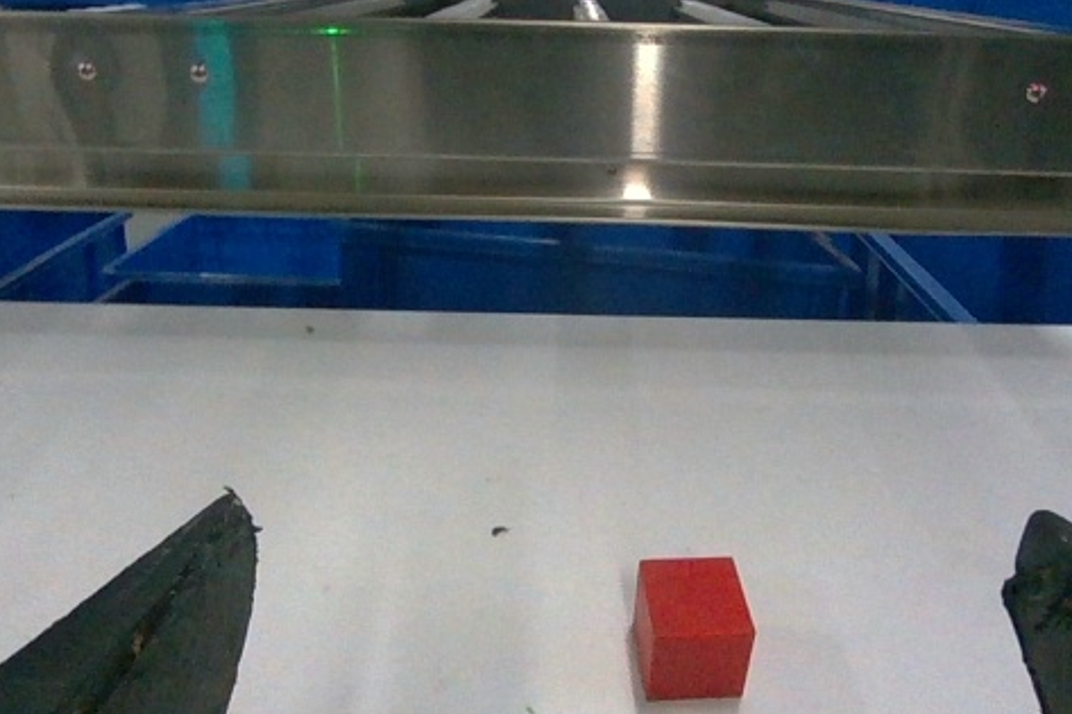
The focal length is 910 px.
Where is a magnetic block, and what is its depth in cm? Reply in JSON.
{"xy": [692, 626], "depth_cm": 30.7}
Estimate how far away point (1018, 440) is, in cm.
46.2
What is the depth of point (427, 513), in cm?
40.1
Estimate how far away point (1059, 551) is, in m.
0.091
